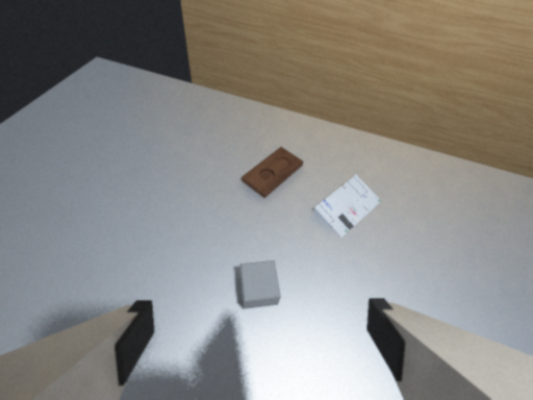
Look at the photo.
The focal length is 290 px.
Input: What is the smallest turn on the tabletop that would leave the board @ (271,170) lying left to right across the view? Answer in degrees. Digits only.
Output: 49
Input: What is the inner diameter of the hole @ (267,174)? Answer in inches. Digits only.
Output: 1
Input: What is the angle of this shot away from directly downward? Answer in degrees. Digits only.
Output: 36
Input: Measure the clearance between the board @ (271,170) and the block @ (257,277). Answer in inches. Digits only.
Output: 4
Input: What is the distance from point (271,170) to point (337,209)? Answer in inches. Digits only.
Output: 4
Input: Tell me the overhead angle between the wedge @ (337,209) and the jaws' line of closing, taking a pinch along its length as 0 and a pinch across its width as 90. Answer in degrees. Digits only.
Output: 42
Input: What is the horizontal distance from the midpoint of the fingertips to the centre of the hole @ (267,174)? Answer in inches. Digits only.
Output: 10
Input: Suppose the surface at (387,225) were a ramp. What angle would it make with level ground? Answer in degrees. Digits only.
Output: 0
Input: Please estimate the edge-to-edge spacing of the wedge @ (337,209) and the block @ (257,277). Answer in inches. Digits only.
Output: 4
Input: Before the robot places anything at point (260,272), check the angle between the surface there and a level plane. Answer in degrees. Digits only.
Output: 0
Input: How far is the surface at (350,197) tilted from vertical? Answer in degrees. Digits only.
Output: 77
